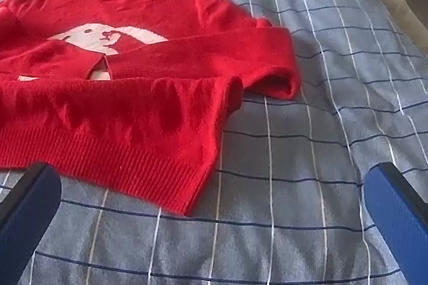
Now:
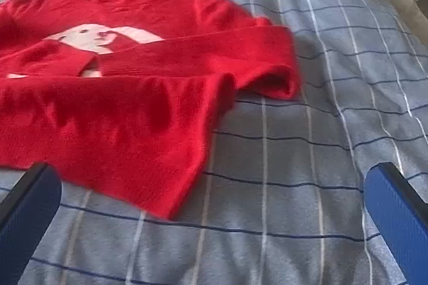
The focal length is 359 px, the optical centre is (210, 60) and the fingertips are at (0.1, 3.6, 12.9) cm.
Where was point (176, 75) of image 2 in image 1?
[185, 76]
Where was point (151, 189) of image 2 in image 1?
[167, 187]
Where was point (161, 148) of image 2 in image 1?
[173, 148]
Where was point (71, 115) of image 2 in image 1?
[85, 117]
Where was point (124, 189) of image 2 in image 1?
[141, 187]
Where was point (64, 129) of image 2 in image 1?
[79, 131]
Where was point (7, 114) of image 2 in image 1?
[20, 117]
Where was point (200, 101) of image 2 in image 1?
[209, 102]
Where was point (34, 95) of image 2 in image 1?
[47, 98]
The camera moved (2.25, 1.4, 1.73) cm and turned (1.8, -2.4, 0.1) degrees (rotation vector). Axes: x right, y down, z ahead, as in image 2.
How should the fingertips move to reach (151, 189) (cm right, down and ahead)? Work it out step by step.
Match in image 1: (167, 187)
Lens distortion: small
With the camera's turn undone = (167, 187) rotated by (-1.8, 2.4, -0.1) degrees = (182, 199)
Shift in x = 182 - 151 = 31 px
Pixels from centre = 182 - 210 = -28 px
Depth = (focal length × move right - pixels from centre × move ahead) / shift = (359 × 2.25 - (-28) × 1.73) / 31 = (807.75 - (-48.44)) / 31 = 856.19 / 31 = 27.6 cm
Right of the camera ≈ -4.8 cm
Down from the camera ≈ 10.5 cm
Offset = (right, down, depth) - fingertips = (-4.8, 10.5, 27.6) - (0.1, 3.6, 12.9) = (-4.9, 6.9, 14.7) cm
Between the fingers? no
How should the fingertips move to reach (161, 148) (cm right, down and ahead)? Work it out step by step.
Match in image 1: (173, 148)
Lens distortion: small
With the camera's turn undone = (173, 148) rotated by (-1.8, 2.4, -0.1) degrees = (188, 160)
Shift in x = 188 - 161 = 27 px
Pixels from centre = 188 - 210 = -22 px
Depth = (focal length × move right - pixels from centre × move ahead) / shift = (359 × 2.25 - (-22) × 1.73) / 27 = (807.75 - (-38.06)) / 27 = 845.81 / 27 = 31.3 cm
Right of the camera ≈ -4.5 cm
Down from the camera ≈ 7.9 cm
Offset = (right, down, depth) - fingertips = (-4.5, 7.9, 31.3) - (0.1, 3.6, 12.9) = (-4.6, 4.3, 18.4) cm
Between the fingers? no
